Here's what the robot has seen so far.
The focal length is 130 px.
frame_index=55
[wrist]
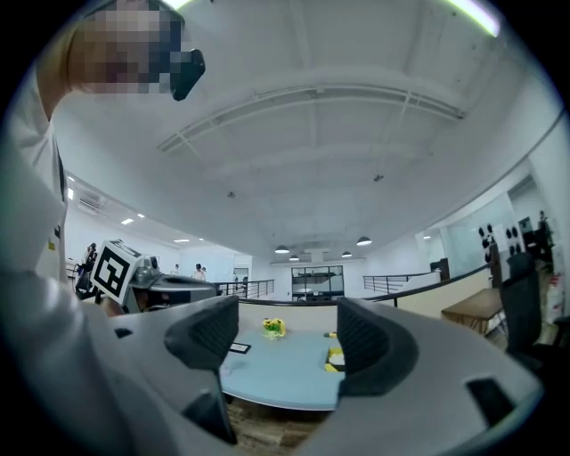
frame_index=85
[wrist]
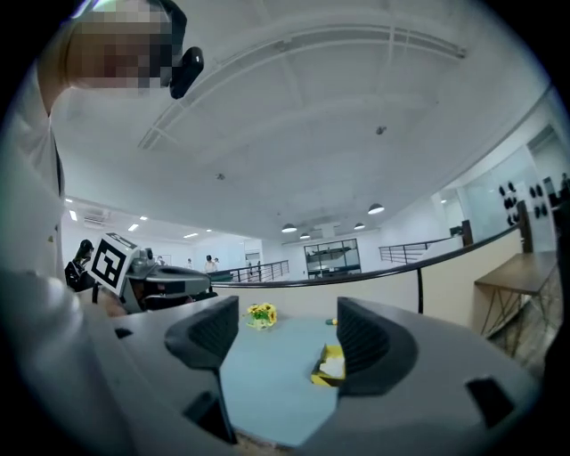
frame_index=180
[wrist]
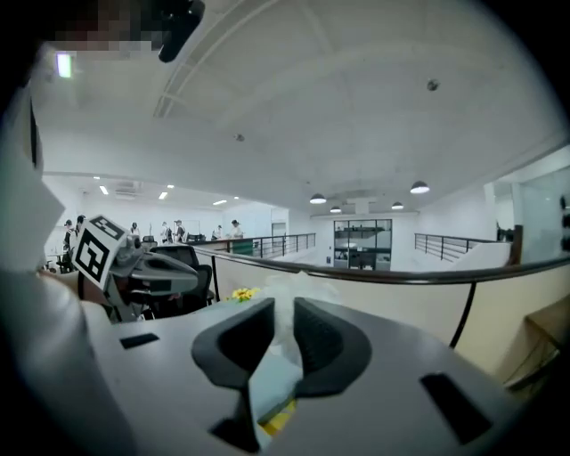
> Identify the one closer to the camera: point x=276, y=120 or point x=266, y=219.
point x=276, y=120
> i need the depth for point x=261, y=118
about 7.5ft
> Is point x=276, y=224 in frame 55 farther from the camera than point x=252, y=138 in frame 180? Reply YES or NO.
YES
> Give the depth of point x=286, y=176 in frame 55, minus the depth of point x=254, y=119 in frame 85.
3.9ft
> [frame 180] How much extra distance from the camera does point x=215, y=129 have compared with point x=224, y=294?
about 4.4ft
